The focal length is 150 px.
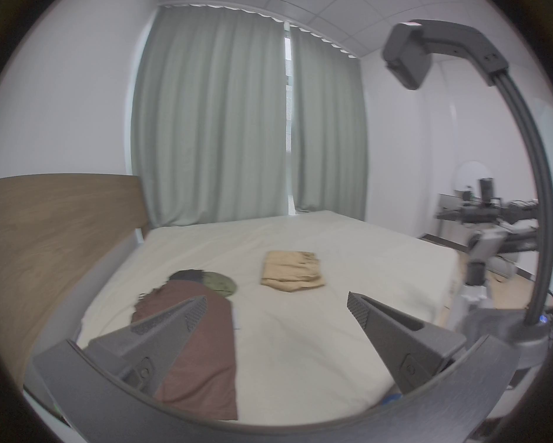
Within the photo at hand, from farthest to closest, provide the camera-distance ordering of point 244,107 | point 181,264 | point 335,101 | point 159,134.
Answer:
point 335,101, point 244,107, point 159,134, point 181,264

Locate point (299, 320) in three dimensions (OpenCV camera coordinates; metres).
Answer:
(0.067, 0.289, 0.397)

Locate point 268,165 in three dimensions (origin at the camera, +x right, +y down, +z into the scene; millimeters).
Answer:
(-81, -559, 1479)

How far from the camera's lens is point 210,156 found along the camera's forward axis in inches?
48.23

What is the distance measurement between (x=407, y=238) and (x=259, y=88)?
6.166 feet

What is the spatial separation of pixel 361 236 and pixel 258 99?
154.2cm

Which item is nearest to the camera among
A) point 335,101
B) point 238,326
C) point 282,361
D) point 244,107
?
point 282,361

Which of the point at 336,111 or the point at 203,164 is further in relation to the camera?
the point at 336,111

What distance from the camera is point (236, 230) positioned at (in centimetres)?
117.4

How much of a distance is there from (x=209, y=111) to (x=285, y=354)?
5.333ft

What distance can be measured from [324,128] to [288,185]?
86.5 cm

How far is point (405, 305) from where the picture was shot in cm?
38.6

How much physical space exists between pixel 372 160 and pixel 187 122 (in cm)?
237.9

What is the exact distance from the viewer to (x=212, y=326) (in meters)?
0.32

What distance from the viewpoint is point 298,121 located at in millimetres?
1467

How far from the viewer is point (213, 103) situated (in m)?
1.09

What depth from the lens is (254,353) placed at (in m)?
0.29

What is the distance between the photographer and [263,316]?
0.41m

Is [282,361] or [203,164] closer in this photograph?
[282,361]

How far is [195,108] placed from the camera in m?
1.04

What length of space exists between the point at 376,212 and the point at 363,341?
2.21 m

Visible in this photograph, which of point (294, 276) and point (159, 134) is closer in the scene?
point (294, 276)

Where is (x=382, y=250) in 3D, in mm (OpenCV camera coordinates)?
(620, 171, 774)
